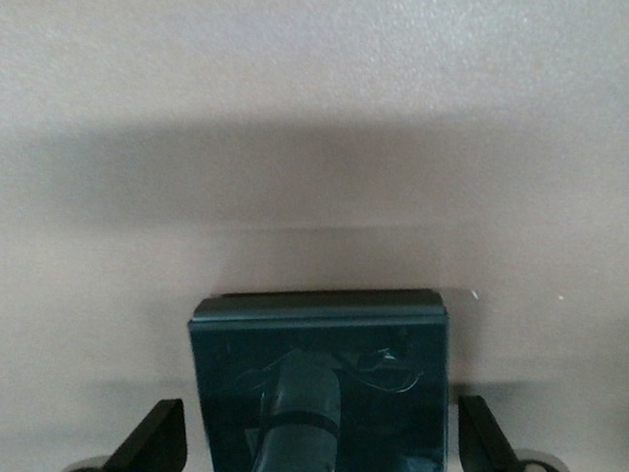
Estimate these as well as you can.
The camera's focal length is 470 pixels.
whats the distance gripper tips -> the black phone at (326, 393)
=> About 38 millimetres from the black phone at (326, 393).
